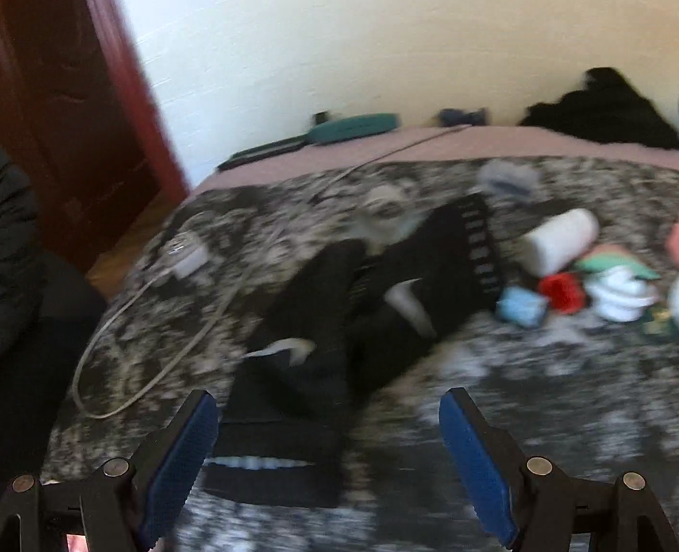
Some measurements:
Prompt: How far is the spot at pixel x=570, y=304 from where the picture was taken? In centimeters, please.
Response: 23.2

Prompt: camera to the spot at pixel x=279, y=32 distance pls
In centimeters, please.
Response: 53.7

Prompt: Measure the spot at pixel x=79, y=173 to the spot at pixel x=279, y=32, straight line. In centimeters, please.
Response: 116.4

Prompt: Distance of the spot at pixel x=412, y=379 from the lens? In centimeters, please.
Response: 22.3

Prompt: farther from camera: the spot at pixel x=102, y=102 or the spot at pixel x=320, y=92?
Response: spot at pixel x=102, y=102

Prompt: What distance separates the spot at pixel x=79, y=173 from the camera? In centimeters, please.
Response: 111.7

